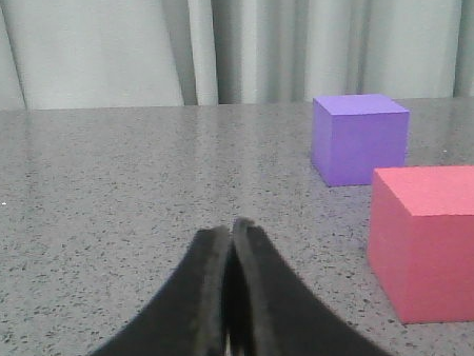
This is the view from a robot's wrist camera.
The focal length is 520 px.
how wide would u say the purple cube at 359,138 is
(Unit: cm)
I'd estimate 7.7 centimetres.
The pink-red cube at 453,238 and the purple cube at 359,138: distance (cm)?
I get 16.7 centimetres.
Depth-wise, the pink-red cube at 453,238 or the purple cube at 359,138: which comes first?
The pink-red cube is closer to the camera.
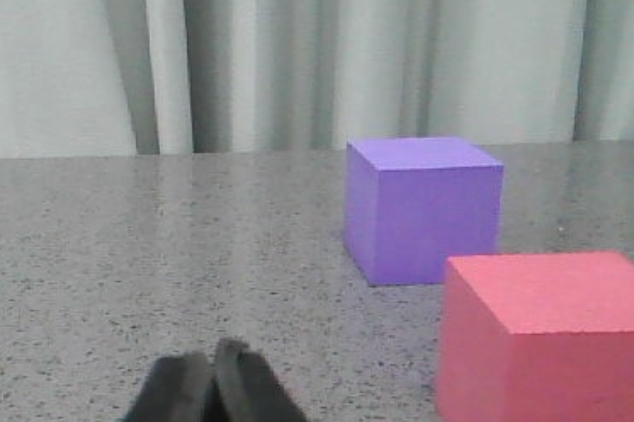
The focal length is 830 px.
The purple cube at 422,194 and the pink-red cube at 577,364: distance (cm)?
I get 16.6 centimetres.
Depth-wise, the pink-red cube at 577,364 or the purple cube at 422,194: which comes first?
The pink-red cube is closer to the camera.
